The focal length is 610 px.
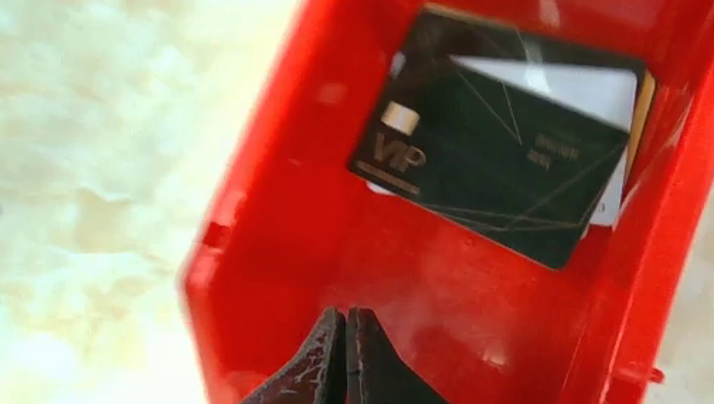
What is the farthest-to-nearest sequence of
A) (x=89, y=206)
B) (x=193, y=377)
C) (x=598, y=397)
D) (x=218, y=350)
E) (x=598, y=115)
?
(x=89, y=206) → (x=193, y=377) → (x=598, y=115) → (x=218, y=350) → (x=598, y=397)

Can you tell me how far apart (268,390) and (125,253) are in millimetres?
196

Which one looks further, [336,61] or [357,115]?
[357,115]

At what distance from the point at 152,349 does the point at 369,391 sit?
188 millimetres

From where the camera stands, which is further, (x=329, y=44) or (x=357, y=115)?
(x=357, y=115)

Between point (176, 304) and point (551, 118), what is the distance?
166mm

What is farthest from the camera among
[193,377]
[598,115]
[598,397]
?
[193,377]

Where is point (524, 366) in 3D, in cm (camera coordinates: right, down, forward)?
(5.9, 5.8, 21.3)

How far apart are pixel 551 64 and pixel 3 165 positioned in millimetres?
254

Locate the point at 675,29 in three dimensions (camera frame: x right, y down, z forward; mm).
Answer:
(98, -53, 190)

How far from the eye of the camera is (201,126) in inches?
10.81

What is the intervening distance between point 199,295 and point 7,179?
0.179 metres

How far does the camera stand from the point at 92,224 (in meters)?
0.276

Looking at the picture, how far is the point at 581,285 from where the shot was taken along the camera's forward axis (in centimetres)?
21.3

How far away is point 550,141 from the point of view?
0.210 m

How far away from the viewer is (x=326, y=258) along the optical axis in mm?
233

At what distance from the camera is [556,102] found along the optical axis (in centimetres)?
21.3

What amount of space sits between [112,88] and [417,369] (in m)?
0.192

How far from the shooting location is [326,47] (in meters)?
0.187

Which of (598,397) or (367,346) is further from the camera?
(598,397)

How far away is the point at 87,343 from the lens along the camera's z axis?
26.2 cm

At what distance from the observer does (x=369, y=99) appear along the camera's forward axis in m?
0.225

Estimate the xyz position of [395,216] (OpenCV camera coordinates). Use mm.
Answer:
(15, 6, 238)
